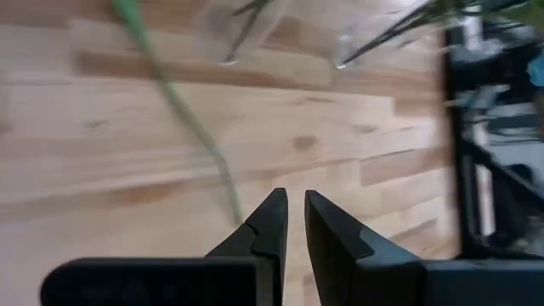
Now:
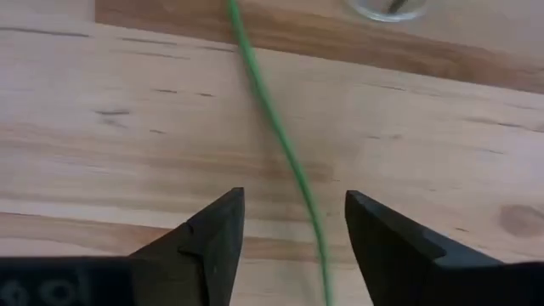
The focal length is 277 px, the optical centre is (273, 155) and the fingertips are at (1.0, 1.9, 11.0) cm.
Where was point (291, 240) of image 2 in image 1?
[207, 176]
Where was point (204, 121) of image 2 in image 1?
[148, 122]
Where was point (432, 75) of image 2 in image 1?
[252, 86]
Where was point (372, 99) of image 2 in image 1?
[229, 100]
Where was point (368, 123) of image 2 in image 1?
[229, 111]
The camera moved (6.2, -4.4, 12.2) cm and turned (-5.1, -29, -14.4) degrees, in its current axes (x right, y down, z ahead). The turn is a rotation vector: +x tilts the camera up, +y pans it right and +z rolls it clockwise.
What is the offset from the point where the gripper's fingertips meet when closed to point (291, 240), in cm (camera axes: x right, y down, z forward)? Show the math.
Match in image 1: (207, 176)
Lens distortion: small
With the camera's turn undone = (207, 176) rotated by (5.1, 29, 14.4) degrees = (349, 152)
Shift in y = 152 - 240 = -88 px
Pixels from centre = 152 - 155 = -3 px
Depth = (focal length · move down - pixels from centre · move ahead) / shift = (277 · (-4.4) - (-3) · 12.2) / (-88) = (-1218.8 - (-36.6)) / (-88) = -1182.2 / (-88) = 13.4 cm
Right of the camera = (x - centre x) · depth / focal length = (291 - 273) · 13.4 / 277 = 0.9 cm
Down from the camera = (y - centre y) · depth / focal length = (240 - 155) · 13.4 / 277 = 4.1 cm
From the fingertips = (right, down, depth) - fingertips = (0.9, 4.1, 13.4) - (1.0, 1.9, 11.0) = (-0.1, 2.2, 2.4) cm
Between the fingers? no
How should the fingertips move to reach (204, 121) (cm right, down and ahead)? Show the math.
Match in image 1: (148, 122)
Lens distortion: small
With the camera's turn undone = (148, 122) rotated by (5.1, 29, 14.4) degrees = (308, 89)
Shift in x = 308 - 204 = 104 px
Pixels from centre = 308 - 273 = 35 px
Depth = (focal length · move right - pixels from centre · move ahead) / shift = (277 · 6.2 - 35 · 12.2) / 104 = (1717.4 - 427) / 104 = 1290.4 / 104 = 12.4 cm
Right of the camera = (x - centre x) · depth / focal length = (204 - 273) · 12.4 / 277 = -3.1 cm
Down from the camera = (y - centre y) · depth / focal length = (121 - 155) · 12.4 / 277 = -1.5 cm
From the fingertips = (right, down, depth) - fingertips = (-3.1, -1.5, 12.4) - (1.0, 1.9, 11.0) = (-4.1, -3.4, 1.4) cm
Between the fingers? no
